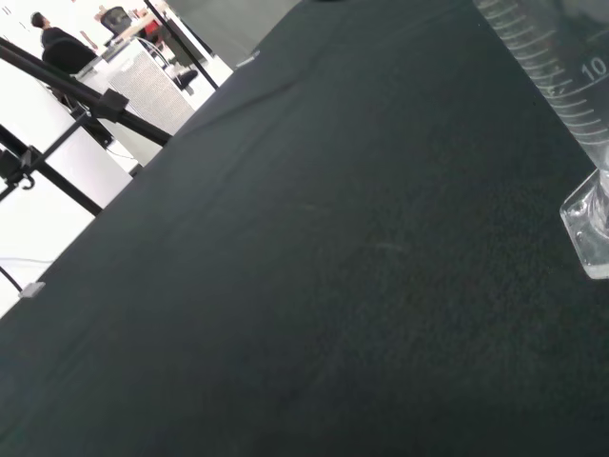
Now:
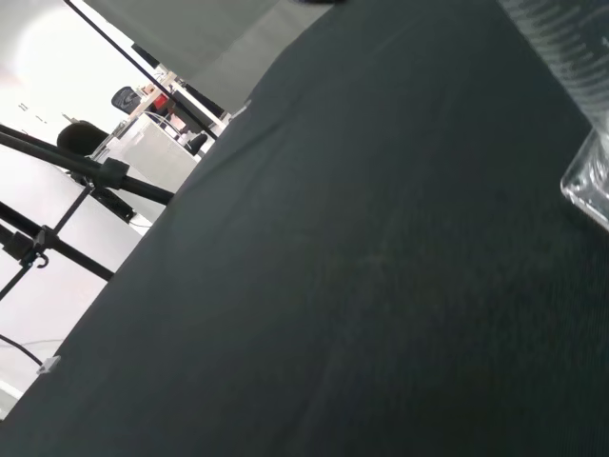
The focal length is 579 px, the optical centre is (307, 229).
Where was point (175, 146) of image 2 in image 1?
[164, 78]
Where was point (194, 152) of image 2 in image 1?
[182, 87]
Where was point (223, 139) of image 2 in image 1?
[225, 89]
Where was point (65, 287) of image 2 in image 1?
[37, 206]
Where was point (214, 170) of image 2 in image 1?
[216, 120]
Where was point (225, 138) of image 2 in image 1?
[228, 88]
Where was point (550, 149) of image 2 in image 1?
[562, 171]
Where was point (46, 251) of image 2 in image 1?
[33, 174]
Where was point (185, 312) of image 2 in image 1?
[182, 261]
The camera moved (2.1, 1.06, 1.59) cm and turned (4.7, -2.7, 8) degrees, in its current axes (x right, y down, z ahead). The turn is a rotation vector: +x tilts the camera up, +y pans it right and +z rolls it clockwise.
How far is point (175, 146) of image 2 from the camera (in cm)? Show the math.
Same point in image 1: (164, 78)
Lens distortion: small
Corrected for the turn = (164, 78) rotated by (-4.7, 2.7, -8) degrees = (179, 148)
Disparity in x = 179 − 175 = 4 px, too small to triangulate
Depth ≈ 287.2 cm
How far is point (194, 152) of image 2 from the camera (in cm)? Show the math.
Same point in image 1: (182, 87)
Lens distortion: small
Corrected for the turn = (182, 87) rotated by (-4.7, 2.7, -8) degrees = (197, 154)
Disparity in x = 197 − 194 = 3 px, too small to triangulate
Depth ≈ 358.8 cm
